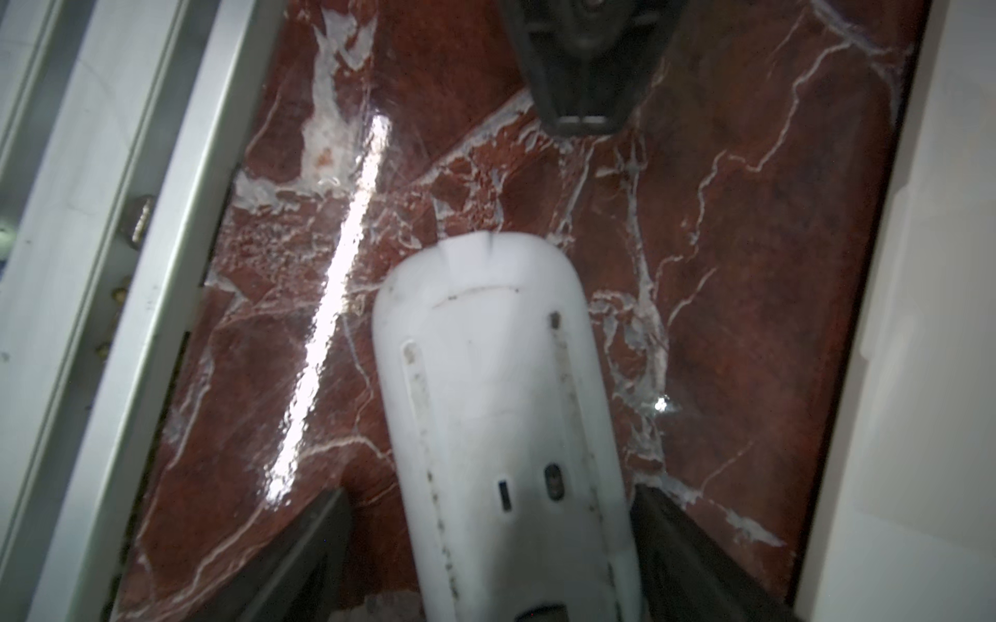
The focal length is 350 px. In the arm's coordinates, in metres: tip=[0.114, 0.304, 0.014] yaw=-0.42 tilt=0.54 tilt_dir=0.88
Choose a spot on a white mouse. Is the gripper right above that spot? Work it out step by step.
White mouse: pixel (501, 366)
Going straight down, the gripper lands at: (491, 504)
Offset right in the image ≈ -0.001 m
Offset up in the image ≈ 0.037 m
Image right, in the arm's axes = (cos(yaw), sin(yaw)) = (cos(-0.42), sin(-0.42)) = (0.913, -0.408)
Image up, in the arm's axes = (-sin(yaw), cos(yaw)) = (0.408, 0.913)
Move = offset right × image right + offset up × image up = -0.001 × (0.913, -0.408) + 0.037 × (0.408, 0.913) = (0.014, 0.034) m
Goal = tip + move = (0.114, 0.304) + (0.014, 0.034) = (0.128, 0.338) m
Length of the move = √(0.014² + 0.034²) = 0.037 m
Lined up (within 0.02 m)? 0.037 ≥ 0.02, so no
